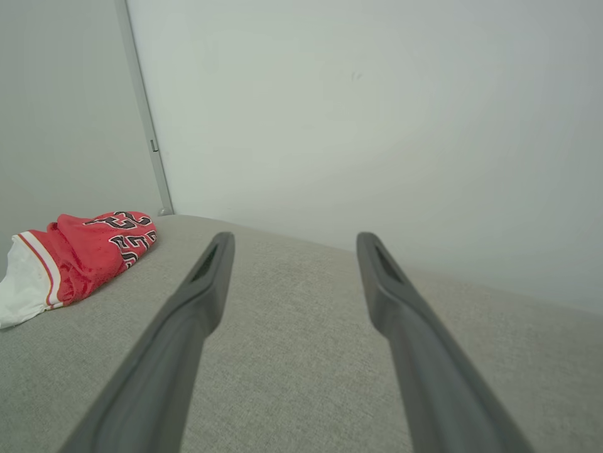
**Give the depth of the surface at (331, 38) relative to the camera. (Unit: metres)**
0.555

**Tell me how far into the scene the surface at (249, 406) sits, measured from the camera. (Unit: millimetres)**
231

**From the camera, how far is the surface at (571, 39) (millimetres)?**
390

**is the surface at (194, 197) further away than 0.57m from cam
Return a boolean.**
True

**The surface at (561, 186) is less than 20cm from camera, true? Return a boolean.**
False

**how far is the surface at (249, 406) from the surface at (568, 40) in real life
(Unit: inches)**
22.5

